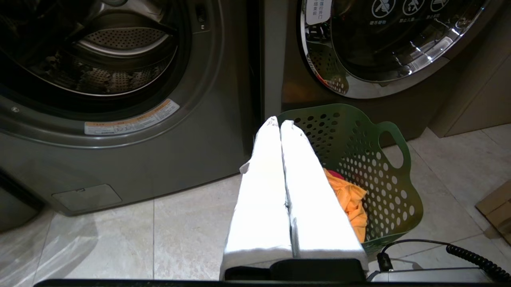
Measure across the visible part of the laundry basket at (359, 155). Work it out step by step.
True size ≈ 38.7 cm
Edges: (325, 105), (409, 230)
Size in pixels = √((409 - 325)² + (230 - 105)²) = 151 px
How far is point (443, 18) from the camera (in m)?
0.64
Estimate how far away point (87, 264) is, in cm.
77.9
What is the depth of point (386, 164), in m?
0.65
